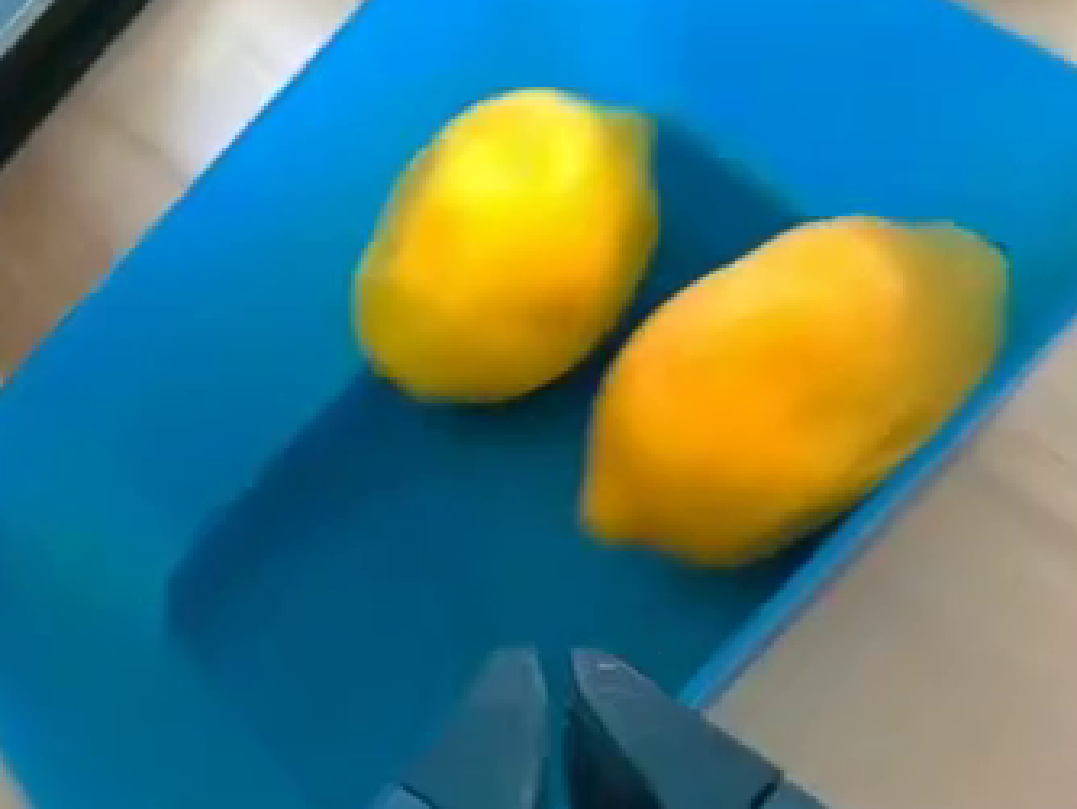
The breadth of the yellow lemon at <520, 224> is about 47 mm.
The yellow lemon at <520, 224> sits 184 mm from the camera.
